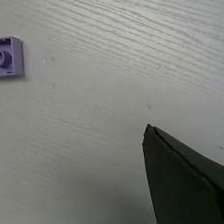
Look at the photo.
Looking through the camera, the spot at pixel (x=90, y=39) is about 30.1 centimeters away.
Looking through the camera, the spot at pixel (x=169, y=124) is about 29.8 centimeters away.
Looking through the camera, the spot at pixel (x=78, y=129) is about 30.8 centimeters away.
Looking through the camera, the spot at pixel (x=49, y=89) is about 30.8 centimeters away.
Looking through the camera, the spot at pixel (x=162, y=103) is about 29.8 centimeters away.
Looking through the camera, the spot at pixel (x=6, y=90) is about 31.3 centimeters away.
